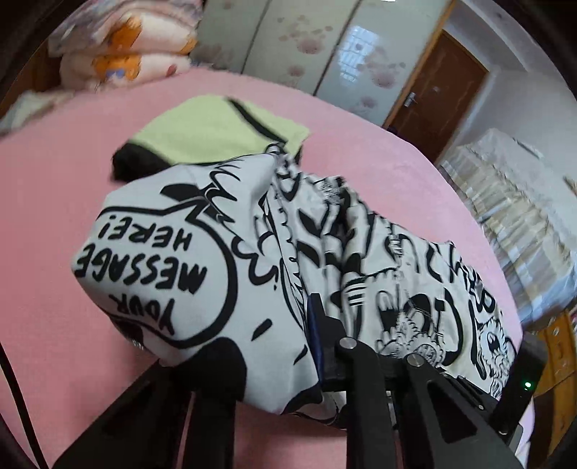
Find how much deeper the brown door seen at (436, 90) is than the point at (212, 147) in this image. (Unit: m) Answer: 1.46
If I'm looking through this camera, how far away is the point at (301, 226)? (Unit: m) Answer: 0.23
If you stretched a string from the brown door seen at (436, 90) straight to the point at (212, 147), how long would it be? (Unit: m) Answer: 2.98
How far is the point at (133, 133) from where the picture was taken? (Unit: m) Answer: 0.30
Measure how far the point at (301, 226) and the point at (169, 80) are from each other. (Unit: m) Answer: 0.95
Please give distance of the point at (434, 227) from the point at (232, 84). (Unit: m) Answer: 0.97
